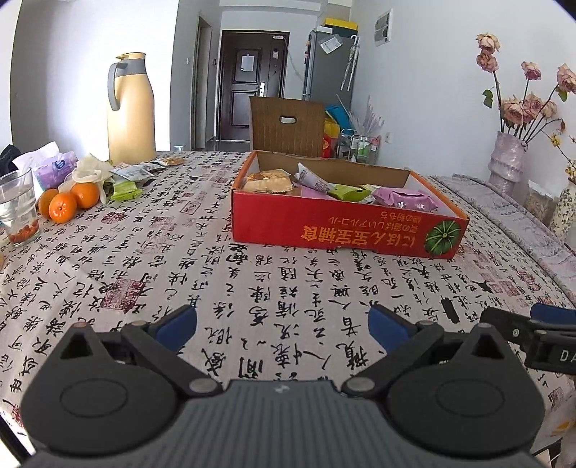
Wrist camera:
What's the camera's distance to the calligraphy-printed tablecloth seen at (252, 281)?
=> 27.3 cm
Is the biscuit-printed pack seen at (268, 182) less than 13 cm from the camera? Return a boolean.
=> False
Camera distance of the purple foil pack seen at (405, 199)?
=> 32.4 cm
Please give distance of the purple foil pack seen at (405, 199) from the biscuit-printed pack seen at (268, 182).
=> 17.9 cm
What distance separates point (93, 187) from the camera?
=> 37.3 cm
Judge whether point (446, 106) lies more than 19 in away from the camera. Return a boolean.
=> True
